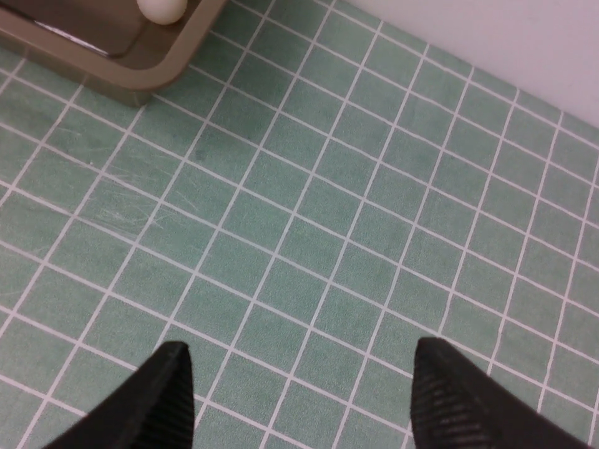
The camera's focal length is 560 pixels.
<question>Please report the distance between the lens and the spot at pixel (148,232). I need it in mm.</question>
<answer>416 mm</answer>
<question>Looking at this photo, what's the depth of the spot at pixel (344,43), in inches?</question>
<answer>20.0 in</answer>
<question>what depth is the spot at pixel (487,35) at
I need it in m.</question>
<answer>0.503 m</answer>
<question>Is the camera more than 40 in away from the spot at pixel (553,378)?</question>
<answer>nope</answer>
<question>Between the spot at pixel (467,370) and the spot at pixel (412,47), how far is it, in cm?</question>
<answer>47.1 cm</answer>
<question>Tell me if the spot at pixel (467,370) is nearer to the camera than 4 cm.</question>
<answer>nope</answer>
